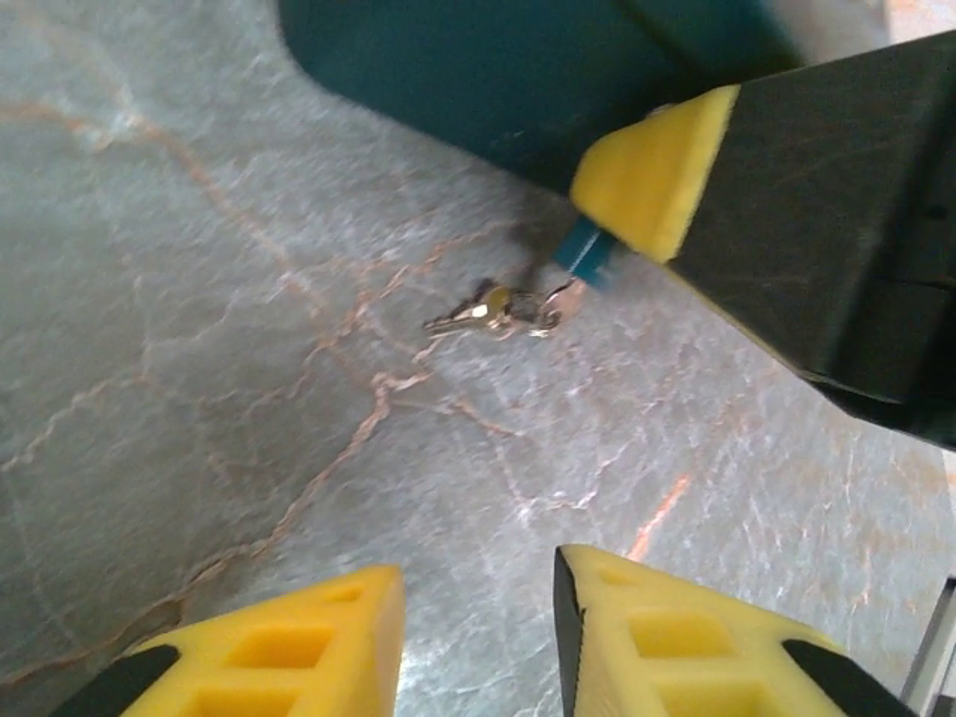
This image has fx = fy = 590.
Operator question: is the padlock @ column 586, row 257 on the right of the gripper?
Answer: yes
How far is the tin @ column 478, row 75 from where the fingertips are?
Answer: 9.8cm
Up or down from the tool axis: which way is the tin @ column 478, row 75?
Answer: up
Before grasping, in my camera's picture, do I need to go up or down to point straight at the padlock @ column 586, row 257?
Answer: up
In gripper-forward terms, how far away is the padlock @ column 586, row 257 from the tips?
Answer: 7.2cm
